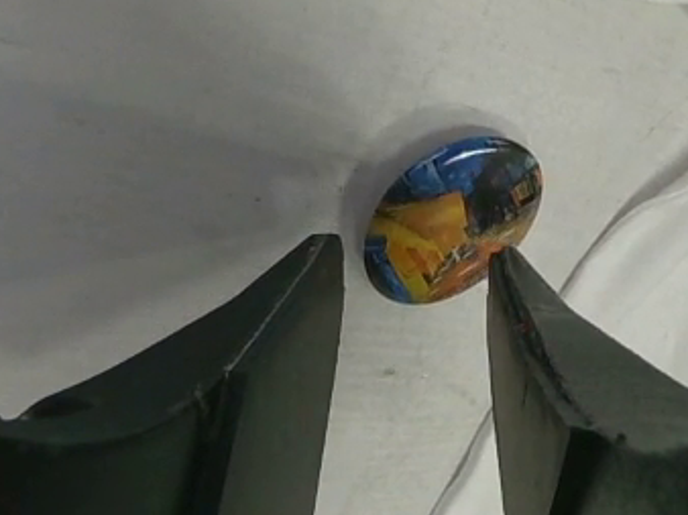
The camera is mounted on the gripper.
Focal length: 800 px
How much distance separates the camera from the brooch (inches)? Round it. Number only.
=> 6
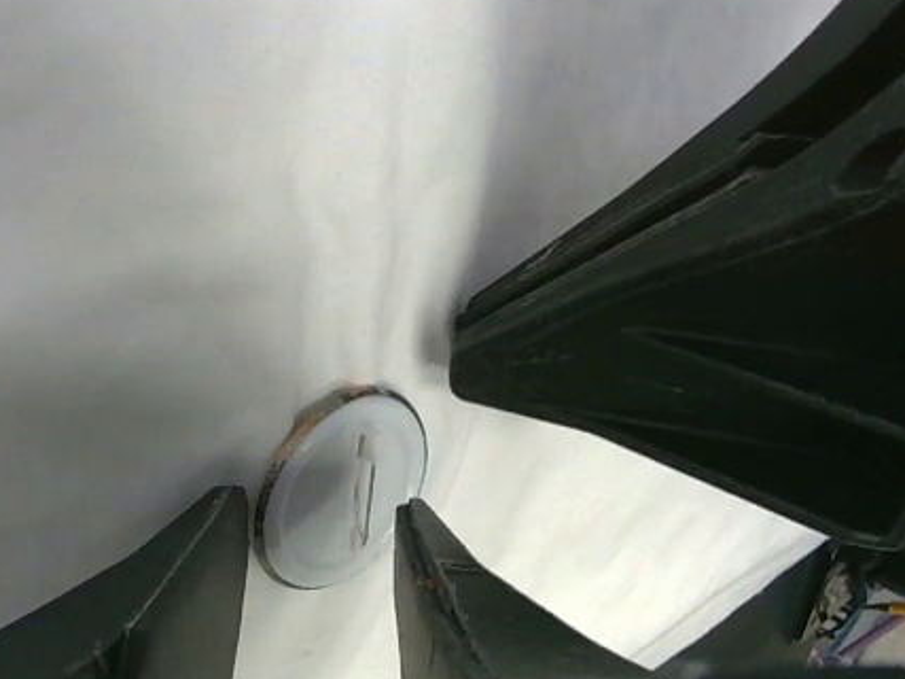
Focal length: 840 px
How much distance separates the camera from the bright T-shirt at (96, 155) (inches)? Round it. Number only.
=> 4
